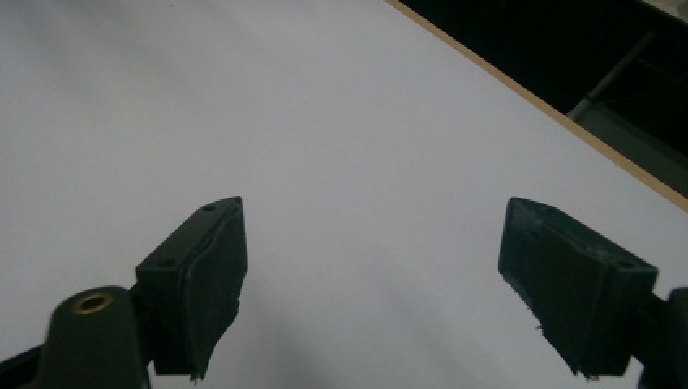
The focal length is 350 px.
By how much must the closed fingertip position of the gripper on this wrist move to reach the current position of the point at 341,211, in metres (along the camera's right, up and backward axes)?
(-0.010, -0.003, -0.080)

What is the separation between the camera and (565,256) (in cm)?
7.6

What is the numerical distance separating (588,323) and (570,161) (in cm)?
30.6

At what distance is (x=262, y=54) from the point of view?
0.278m

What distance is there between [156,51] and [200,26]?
2.14 inches

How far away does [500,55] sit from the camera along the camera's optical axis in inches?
61.83

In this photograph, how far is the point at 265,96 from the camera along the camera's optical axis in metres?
0.241

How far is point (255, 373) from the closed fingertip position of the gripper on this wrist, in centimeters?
7.2

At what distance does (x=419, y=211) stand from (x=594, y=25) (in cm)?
157.8

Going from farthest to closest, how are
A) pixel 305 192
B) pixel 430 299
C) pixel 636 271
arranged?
1. pixel 305 192
2. pixel 430 299
3. pixel 636 271

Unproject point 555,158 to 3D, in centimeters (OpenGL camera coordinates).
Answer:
(19.4, 3.3, -32.0)

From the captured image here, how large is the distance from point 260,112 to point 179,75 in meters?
0.058

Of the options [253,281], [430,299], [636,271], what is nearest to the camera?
[636,271]

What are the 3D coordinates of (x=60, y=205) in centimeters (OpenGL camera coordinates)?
(-11.7, -0.4, -14.5)

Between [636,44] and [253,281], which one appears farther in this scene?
[636,44]

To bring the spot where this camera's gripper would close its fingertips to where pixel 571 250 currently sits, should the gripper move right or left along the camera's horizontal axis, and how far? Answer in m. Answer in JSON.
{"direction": "right", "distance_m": 0.040}

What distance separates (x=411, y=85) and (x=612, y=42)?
4.739 ft

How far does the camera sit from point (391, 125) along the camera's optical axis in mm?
267

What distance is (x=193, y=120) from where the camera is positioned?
0.666ft

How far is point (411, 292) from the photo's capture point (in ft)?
0.562

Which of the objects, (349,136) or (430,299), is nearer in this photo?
(430,299)

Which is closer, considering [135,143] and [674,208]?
[135,143]

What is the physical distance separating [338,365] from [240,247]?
85 millimetres

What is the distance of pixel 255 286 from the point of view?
148 millimetres

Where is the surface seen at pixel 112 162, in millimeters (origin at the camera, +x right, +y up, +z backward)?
(-109, 15, -167)

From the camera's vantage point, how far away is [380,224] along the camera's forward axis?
195 millimetres

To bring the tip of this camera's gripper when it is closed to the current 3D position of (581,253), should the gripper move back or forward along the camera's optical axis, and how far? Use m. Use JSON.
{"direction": "back", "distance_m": 0.040}
